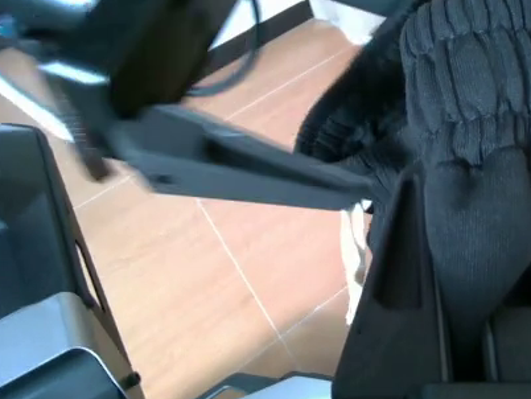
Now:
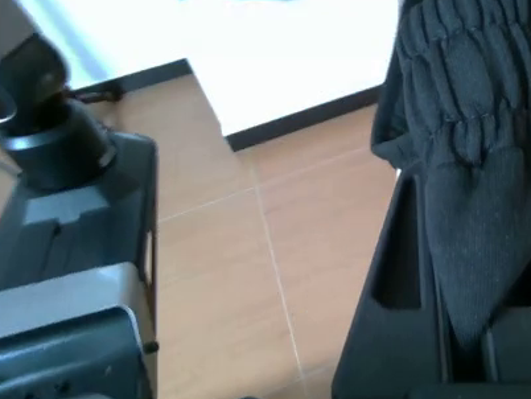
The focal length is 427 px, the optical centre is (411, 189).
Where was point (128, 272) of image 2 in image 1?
[70, 304]
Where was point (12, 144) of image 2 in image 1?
out of view
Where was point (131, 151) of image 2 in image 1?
[9, 147]
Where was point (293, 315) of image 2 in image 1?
[253, 278]
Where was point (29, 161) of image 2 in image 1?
out of view
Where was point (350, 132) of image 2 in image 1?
[259, 71]
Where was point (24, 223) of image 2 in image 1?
out of view
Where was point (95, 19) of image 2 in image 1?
out of view
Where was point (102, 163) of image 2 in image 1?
out of view
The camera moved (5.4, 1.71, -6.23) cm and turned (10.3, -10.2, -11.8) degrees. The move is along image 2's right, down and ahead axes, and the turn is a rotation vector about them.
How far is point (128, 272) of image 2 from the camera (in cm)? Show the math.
Match in image 1: (70, 304)
Lens distortion: too large to triangulate
Depth by eye: about 40.6 cm
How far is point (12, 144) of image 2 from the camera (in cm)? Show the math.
Match in image 1: out of view, so can't triangulate
Depth by eye: about 42.0 cm
